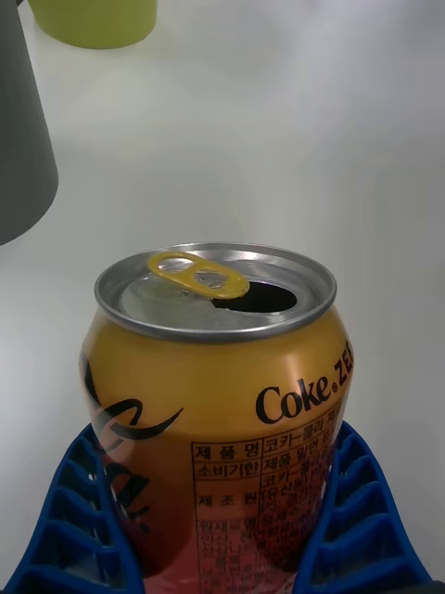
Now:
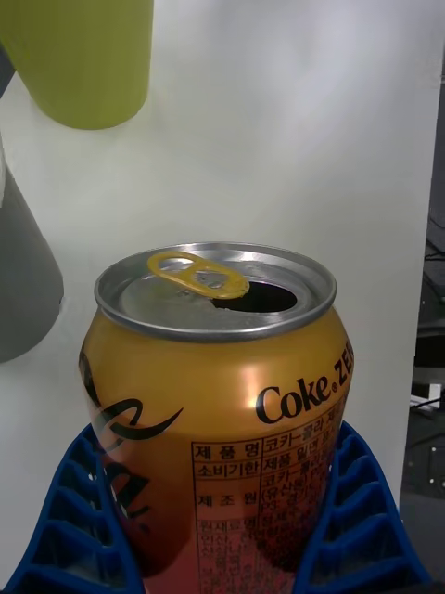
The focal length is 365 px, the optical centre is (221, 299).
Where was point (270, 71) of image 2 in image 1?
[278, 14]
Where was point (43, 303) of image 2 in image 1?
[28, 160]
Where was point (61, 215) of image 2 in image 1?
[59, 116]
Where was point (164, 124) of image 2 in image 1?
[172, 48]
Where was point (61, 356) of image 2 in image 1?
[48, 247]
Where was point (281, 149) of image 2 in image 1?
[295, 73]
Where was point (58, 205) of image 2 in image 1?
[57, 107]
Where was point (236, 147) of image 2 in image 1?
[248, 69]
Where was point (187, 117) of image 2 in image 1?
[196, 44]
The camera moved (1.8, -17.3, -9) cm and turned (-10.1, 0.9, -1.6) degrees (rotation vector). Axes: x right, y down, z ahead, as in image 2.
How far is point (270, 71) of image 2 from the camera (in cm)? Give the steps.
In image 1: (278, 14)
Lens distortion: small
With the camera's turn undone = (278, 14) rotated by (10.1, -0.9, 1.6) degrees = (292, -104)
Disparity in y = -104 - 71 = -175 px
Pixels from centre = -104 - 299 = -403 px
Depth = (focal length × move down - pixels from centre × move ahead) / disparity = (365 × (-17.3) - (-403) × (-9)) / (-175) = (-6314.5 - 3627) / (-175) = -9941.5 / (-175) = 56.8 cm
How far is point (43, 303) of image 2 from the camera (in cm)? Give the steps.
In image 1: (28, 160)
Lens distortion: small
With the camera's turn undone = (28, 160) rotated by (10.1, -0.9, 1.6) degrees = (8, 72)
Disparity in y = 72 - 303 = -231 px
Pixels from centre = 72 - 299 = -227 px
Depth = (focal length × move down - pixels from centre × move ahead) / disparity = (365 × (-17.3) - (-227) × (-9)) / (-231) = (-6314.5 - 2043) / (-231) = -8357.5 / (-231) = 36.2 cm
